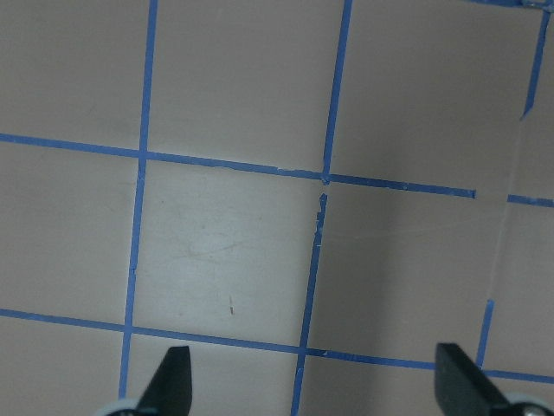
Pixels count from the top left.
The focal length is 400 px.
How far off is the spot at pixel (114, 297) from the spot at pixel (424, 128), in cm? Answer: 46.6 cm.
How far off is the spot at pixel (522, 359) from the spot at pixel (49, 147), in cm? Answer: 69.2 cm.
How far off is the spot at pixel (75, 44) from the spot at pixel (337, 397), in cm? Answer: 58.0 cm.
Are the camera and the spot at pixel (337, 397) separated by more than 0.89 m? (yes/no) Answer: No.
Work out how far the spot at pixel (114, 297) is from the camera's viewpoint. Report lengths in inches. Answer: 21.5 in.
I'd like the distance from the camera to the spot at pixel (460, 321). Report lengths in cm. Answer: 54.0 cm.
